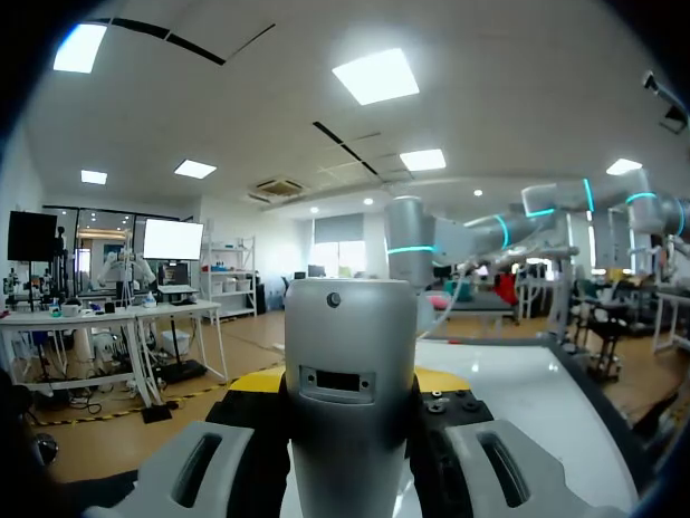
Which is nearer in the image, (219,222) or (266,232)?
(219,222)

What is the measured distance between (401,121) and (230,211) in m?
4.038

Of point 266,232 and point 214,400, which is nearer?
point 214,400

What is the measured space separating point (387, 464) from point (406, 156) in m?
3.464

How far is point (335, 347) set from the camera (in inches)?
2.89

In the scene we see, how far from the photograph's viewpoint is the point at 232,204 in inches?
188.63

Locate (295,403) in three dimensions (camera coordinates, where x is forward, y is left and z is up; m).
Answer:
(0.076, 0.019, -0.054)

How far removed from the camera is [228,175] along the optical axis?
3.498 metres

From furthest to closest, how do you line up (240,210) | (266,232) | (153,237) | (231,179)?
(266,232) > (240,210) > (231,179) > (153,237)

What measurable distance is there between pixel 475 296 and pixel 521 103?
212.0 cm

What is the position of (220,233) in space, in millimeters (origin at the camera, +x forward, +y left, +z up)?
(4541, 2656, 554)

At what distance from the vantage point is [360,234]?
5506 mm

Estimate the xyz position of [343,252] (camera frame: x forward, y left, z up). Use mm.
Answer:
(5681, 40, 147)

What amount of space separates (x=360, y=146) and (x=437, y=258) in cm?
281.0

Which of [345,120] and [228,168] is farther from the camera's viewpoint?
[228,168]

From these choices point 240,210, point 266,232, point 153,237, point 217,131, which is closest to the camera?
point 153,237

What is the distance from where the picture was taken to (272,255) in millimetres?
5637

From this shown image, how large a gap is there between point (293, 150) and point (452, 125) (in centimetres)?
205.9

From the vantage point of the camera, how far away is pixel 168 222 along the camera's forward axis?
1690mm

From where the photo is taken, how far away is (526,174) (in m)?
2.963

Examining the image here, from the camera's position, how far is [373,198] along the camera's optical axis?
4739mm

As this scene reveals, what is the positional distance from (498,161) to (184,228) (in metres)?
4.088

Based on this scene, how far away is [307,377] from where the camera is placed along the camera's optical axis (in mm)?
76
